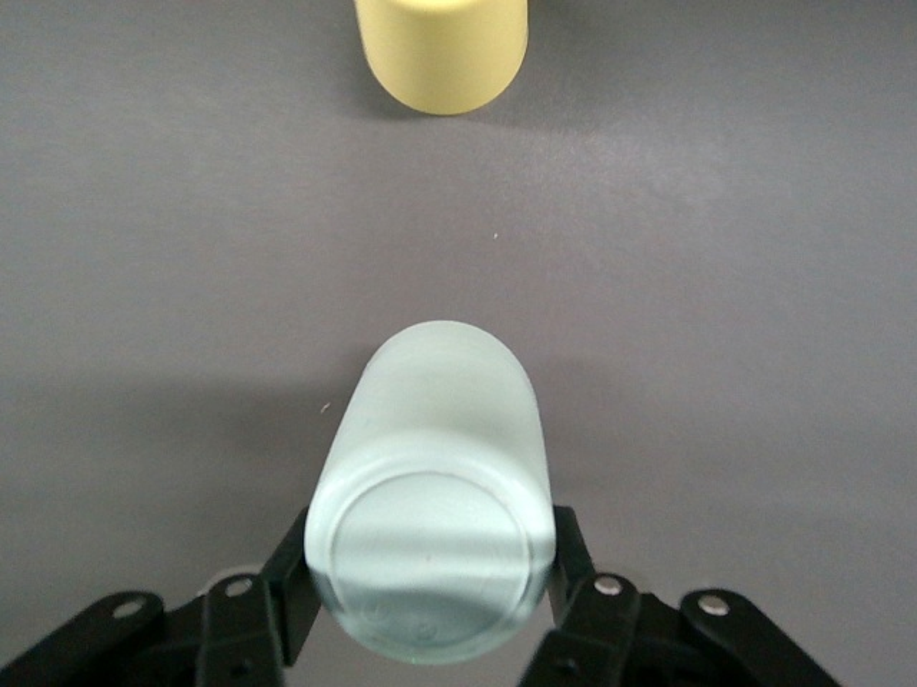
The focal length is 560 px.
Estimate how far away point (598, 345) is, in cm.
27.4
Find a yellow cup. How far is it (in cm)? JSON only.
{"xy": [444, 56], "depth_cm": 20.8}
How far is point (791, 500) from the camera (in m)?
0.284
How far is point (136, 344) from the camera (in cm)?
27.5
